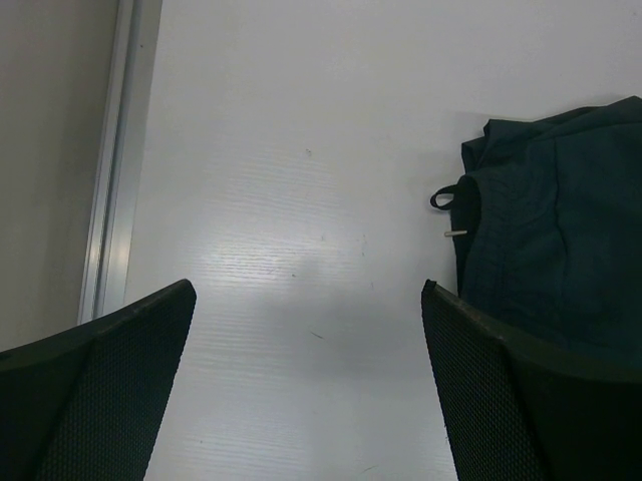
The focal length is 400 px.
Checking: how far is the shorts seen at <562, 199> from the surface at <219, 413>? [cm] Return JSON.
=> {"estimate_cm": 35.9}
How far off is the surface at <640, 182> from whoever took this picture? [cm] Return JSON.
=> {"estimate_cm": 34.8}
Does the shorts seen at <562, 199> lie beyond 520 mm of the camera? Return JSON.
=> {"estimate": false}
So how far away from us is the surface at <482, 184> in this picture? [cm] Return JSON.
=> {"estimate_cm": 32.2}
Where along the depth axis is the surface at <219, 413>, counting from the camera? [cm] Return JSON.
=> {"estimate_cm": 34.8}
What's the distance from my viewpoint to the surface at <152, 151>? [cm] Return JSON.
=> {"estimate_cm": 36.9}
